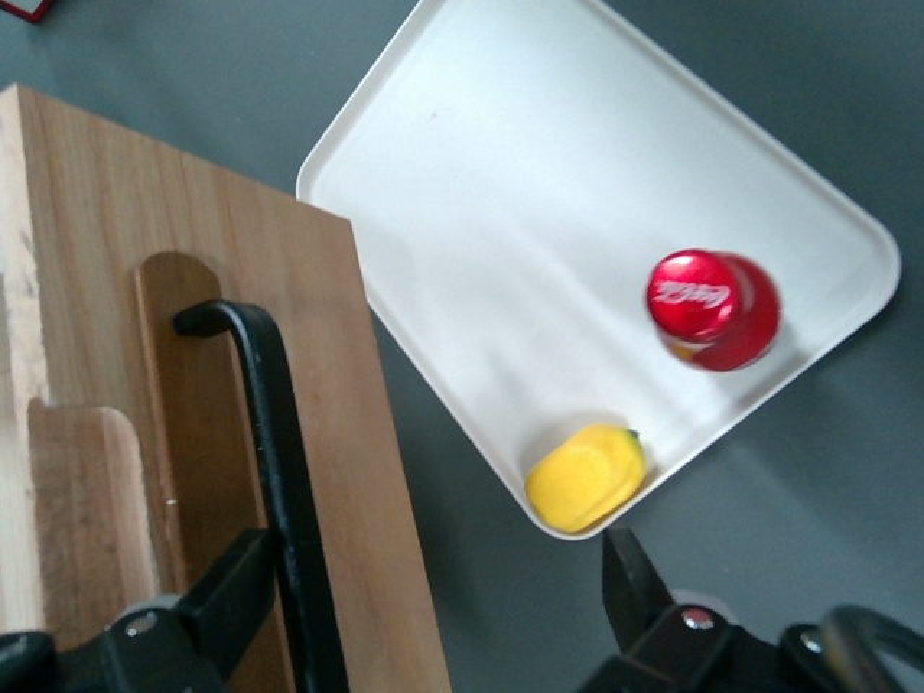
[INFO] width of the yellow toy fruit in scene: 5.0 cm.
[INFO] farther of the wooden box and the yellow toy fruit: The yellow toy fruit.
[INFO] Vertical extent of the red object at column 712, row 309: 12.0 cm.
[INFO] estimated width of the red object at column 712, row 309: 6.1 cm.
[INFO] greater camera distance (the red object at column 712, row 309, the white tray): The white tray.
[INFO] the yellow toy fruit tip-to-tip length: 8.2 cm.
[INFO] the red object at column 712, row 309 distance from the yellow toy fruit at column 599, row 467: 14.4 cm.
